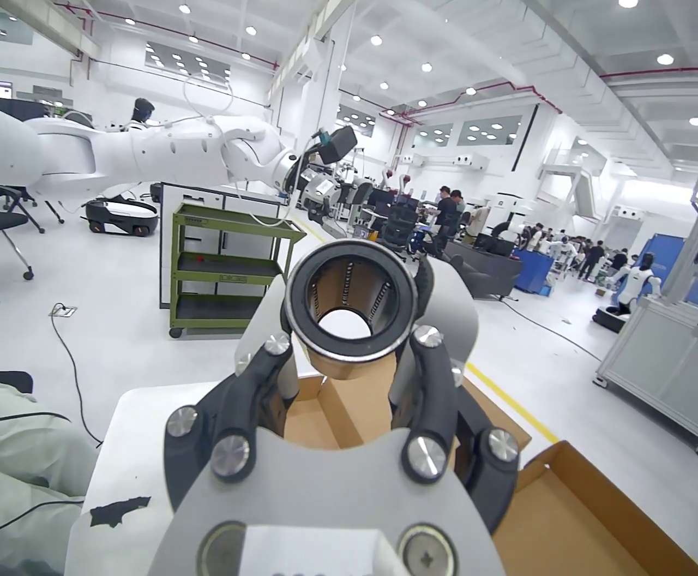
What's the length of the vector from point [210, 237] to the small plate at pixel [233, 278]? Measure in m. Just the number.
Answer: 0.36
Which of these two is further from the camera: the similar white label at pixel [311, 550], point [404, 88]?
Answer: point [404, 88]
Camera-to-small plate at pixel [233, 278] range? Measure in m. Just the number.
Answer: 1.50
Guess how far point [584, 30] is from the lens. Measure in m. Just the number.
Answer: 2.89
